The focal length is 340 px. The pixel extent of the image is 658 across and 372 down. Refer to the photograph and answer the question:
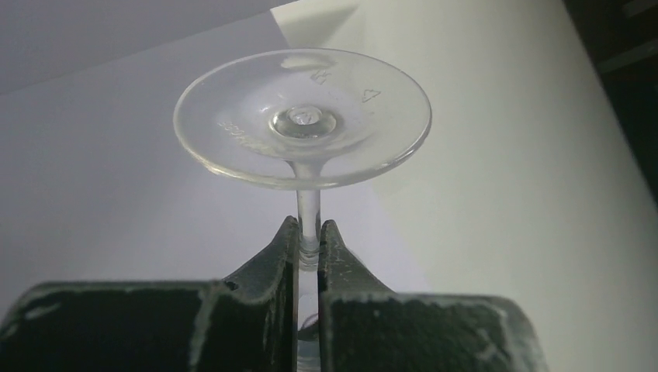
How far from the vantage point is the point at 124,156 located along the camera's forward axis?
2.085 ft

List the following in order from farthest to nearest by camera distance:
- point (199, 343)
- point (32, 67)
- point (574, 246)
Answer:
point (574, 246) > point (32, 67) > point (199, 343)

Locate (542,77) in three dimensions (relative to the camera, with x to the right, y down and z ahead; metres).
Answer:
(0.765, -0.396, 1.181)

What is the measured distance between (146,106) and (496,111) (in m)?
1.02

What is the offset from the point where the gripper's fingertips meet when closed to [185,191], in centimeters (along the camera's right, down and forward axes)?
(-27.5, -1.0, 50.7)

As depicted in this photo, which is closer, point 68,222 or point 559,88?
point 68,222

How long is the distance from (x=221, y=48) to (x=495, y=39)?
0.93 m

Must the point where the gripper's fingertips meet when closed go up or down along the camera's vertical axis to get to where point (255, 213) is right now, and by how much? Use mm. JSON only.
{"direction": "down", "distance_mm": 35}

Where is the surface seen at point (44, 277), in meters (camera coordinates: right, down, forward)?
(-0.477, 0.151, 0.557)

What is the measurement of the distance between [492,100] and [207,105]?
1.18m

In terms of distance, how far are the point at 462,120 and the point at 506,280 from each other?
504 mm

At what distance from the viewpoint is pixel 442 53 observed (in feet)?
3.50

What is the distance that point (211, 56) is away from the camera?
2.399 feet

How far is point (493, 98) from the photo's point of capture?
1.10 metres

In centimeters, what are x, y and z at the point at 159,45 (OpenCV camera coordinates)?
(-35.5, -30.1, 69.9)

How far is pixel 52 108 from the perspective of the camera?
614 millimetres

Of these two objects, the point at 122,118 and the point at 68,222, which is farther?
the point at 122,118

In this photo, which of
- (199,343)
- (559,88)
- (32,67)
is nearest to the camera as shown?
(199,343)

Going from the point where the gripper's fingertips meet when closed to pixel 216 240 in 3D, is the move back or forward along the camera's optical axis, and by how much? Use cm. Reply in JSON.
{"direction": "forward", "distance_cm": 50.6}

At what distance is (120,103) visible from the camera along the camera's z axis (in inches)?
25.70

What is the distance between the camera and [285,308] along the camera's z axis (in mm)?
65

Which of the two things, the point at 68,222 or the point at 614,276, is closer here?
the point at 68,222

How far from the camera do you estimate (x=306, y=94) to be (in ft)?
0.33

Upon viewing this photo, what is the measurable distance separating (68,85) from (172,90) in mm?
182

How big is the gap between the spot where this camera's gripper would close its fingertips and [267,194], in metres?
0.57

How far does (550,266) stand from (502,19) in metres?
0.86

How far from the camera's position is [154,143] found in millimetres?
657
